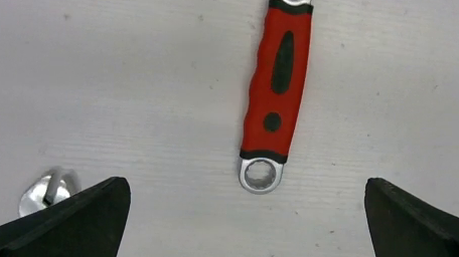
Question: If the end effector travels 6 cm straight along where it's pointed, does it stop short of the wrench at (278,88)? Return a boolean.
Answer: True

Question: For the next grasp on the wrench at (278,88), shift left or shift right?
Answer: Right

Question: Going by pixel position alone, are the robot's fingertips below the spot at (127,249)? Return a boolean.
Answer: False

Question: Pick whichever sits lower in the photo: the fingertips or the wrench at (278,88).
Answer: The fingertips

